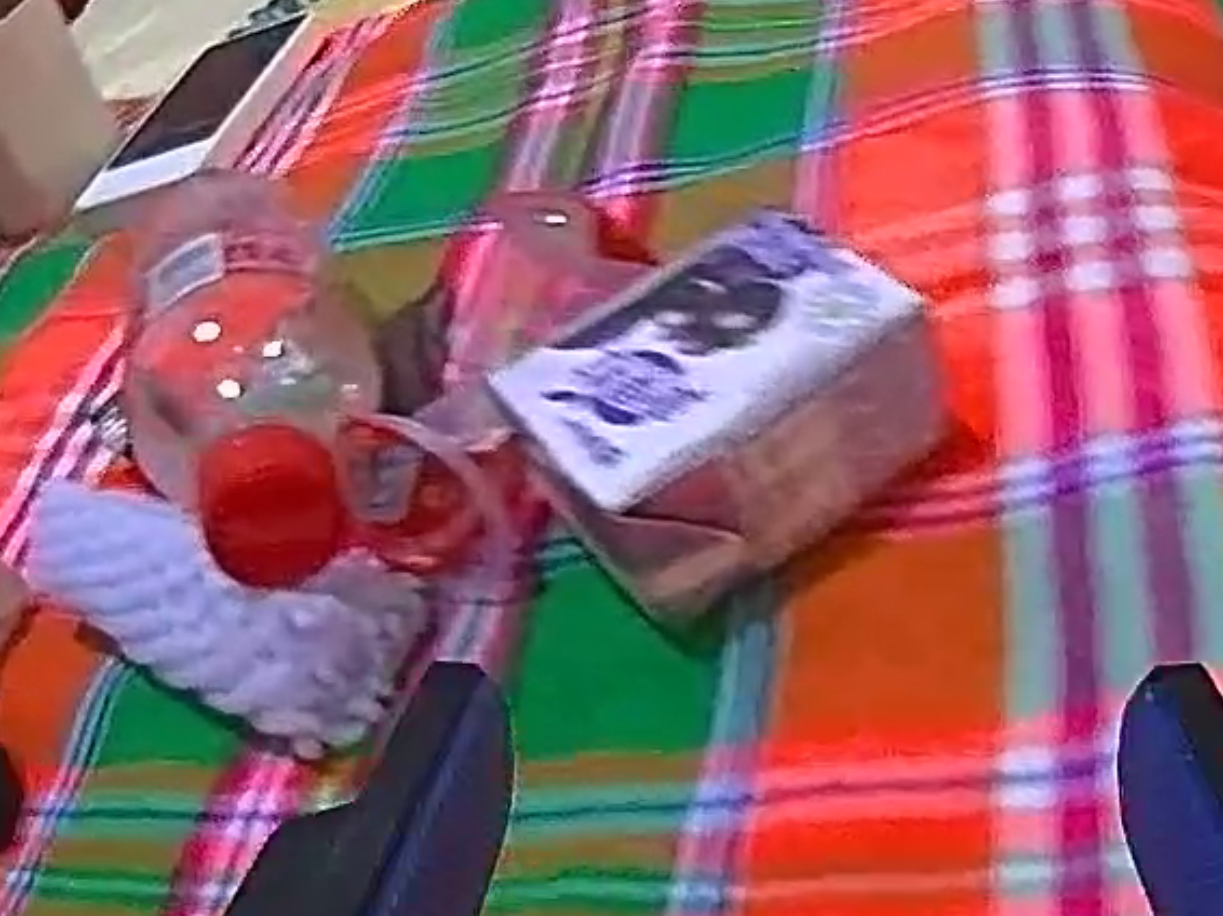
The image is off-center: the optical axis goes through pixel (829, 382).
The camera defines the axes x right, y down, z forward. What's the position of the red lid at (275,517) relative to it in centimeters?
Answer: [-9.8, 2.8, 23.7]
